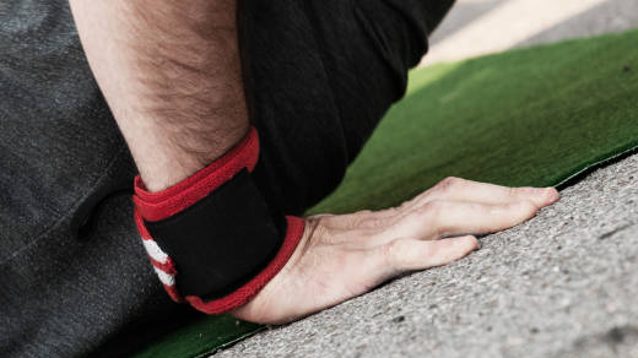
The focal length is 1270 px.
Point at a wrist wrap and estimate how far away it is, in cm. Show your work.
Location: (215, 232)
Opposite edges: (178, 300), (257, 134)
Span in the image = sqrt((257 - 178)^2 + (300 - 134)^2) = 184 px
Physical span: about 9.8 cm
Distance from the camera = focal length * physical span / span in the image = 1270 * 9.8 / 184 = 67.6 cm
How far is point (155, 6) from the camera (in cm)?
63.7
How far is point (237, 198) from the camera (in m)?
0.673
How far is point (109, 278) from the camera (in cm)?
75.3
